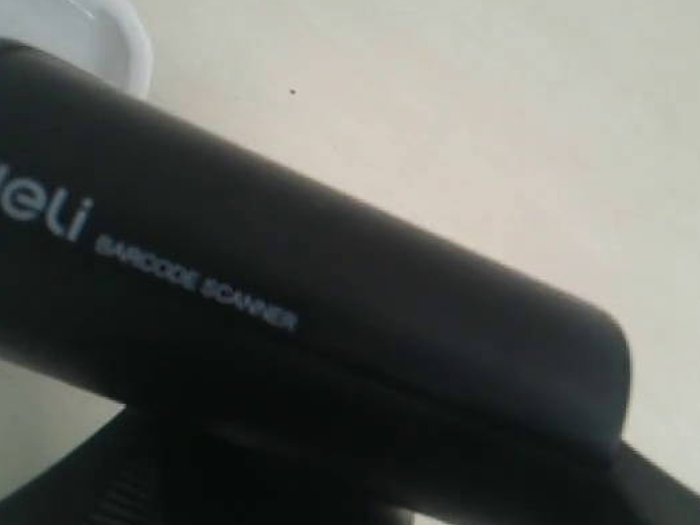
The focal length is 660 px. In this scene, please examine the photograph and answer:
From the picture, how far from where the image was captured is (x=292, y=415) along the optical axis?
8.5 centimetres

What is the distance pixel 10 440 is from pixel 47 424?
0.034 feet

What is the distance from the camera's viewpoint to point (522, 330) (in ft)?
0.295

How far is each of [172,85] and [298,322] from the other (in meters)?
0.159

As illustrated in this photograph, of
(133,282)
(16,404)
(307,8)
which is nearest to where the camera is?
(133,282)

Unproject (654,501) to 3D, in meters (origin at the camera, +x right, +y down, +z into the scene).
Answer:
(0.038, 0.030, 0.085)

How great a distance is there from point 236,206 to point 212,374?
21mm

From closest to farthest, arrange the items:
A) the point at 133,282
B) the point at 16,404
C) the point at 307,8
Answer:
the point at 133,282 → the point at 16,404 → the point at 307,8

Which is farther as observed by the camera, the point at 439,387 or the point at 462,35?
the point at 462,35

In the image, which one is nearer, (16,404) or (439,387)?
(439,387)

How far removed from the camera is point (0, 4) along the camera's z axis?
208 mm

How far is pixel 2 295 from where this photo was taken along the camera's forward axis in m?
0.079

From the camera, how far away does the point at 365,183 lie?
0.226 metres

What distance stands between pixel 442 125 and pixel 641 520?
6.77 inches

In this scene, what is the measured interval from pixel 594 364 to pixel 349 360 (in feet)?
0.113

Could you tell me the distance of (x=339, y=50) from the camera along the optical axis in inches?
9.06

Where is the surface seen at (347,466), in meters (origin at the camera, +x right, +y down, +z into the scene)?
(0.000, 0.027, 0.089)

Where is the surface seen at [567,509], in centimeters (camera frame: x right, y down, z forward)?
(3.0, 3.4, 9.2)

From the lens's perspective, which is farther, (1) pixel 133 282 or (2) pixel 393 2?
(2) pixel 393 2

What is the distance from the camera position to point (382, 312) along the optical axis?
8.4 cm

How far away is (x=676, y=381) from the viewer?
237 millimetres

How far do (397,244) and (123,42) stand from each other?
16.3cm

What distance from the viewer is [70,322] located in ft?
0.263
